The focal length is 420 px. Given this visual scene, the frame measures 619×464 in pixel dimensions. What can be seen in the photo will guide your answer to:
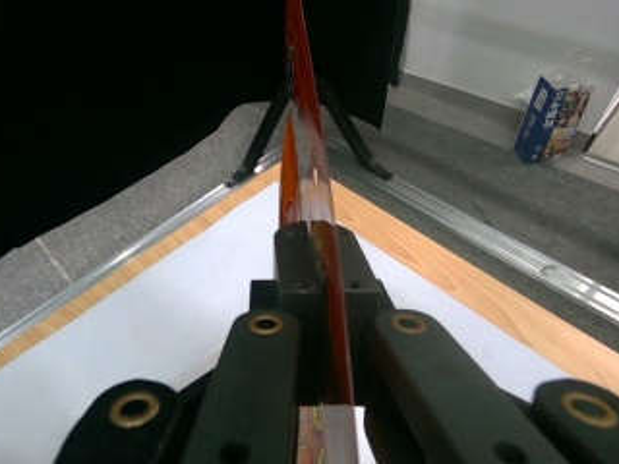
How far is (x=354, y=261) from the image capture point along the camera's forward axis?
9.1cm

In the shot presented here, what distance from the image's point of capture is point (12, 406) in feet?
1.18

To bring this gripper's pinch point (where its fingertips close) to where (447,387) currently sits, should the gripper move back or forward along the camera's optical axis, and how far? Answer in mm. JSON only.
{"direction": "back", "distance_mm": 55}

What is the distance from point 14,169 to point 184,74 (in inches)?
19.71

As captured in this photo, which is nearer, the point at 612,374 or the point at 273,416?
the point at 273,416

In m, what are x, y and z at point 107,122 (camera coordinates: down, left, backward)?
(-0.276, 0.509, -1.016)

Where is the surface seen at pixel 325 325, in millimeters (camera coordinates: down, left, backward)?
(18, -3, -80)

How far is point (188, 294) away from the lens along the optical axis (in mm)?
436

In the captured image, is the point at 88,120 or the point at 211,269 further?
the point at 88,120

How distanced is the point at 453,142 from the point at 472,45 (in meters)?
0.35

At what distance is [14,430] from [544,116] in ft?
5.09

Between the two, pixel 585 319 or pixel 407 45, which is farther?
pixel 407 45

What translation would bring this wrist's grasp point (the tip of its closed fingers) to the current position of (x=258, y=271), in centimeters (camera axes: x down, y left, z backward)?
(3.7, 5.6, -34.2)

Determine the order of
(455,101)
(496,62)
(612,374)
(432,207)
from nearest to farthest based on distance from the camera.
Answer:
1. (612,374)
2. (432,207)
3. (496,62)
4. (455,101)

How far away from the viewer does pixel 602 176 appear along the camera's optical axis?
1469 mm

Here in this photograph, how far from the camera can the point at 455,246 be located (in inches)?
50.57

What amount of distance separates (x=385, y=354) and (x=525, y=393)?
0.36 meters

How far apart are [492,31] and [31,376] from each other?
5.378 ft

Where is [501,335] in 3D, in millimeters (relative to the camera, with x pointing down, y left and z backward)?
(94, -174, -398)

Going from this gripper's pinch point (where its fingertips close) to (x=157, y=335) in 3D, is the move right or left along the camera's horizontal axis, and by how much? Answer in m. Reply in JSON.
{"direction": "left", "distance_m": 0.150}

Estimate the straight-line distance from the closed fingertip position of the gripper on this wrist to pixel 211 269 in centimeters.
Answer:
36.2

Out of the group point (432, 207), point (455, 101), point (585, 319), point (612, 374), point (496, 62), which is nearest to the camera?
point (612, 374)

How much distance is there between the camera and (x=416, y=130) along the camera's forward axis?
1.66 metres

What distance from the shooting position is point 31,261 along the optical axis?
4.126 ft

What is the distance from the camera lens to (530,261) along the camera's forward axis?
1230 millimetres

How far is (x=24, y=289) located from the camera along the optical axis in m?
1.19

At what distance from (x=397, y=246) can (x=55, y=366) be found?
0.38 m
